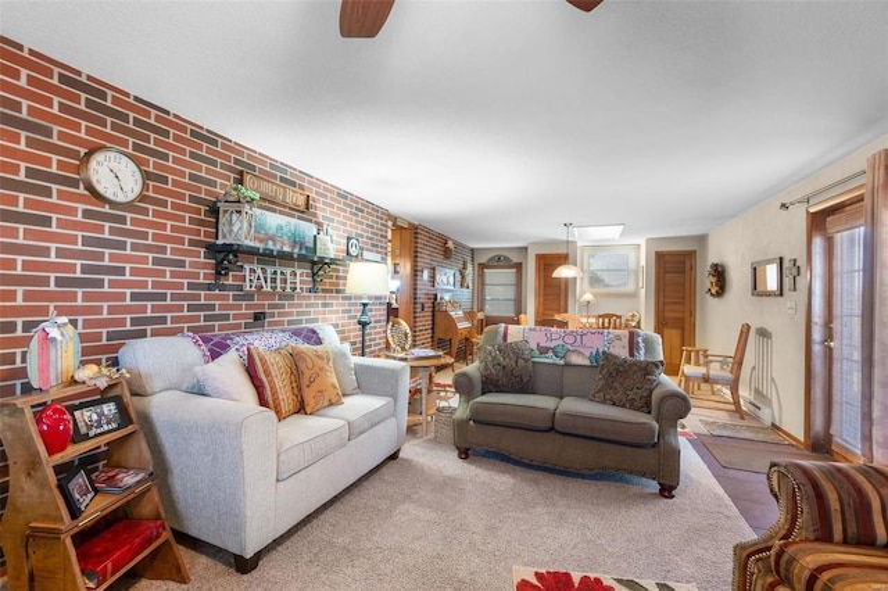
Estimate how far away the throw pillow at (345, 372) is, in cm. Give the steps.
Edge pixels: (338, 343), (352, 394)
Real span ≈ 37.7 cm
Span in the image = √((352 − 338)² + (394 − 343)²) = 53 px
Focal length ≈ 410 px
Depth = focal length × real span ÷ span in the image = 410 × 37.7 ÷ 53 = 291.6 cm
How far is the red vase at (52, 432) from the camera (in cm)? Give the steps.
Edge pixels: (53, 402), (53, 455)
Real span ≈ 18.8 cm
Span in the image = 455 − 402 = 53 px
Depth = focal length × real span ÷ span in the image = 410 × 18.8 ÷ 53 = 145.4 cm
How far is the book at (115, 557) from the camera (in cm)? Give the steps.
Edge pixels: (84, 580), (162, 521)
Real span ≈ 37.9 cm
Span in the image = √((162 − 84)² + (580 − 521)²) = 98 px
Depth = focal length × real span ÷ span in the image = 410 × 37.9 ÷ 98 = 158.6 cm
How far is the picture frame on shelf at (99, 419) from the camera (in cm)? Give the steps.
Edge pixels: (72, 424), (126, 408)
Real span ≈ 22.3 cm
Span in the image = √((126 − 72)² + (424 − 408)²) = 56 px
Depth = focal length × real span ÷ span in the image = 410 × 22.3 ÷ 56 = 163.3 cm
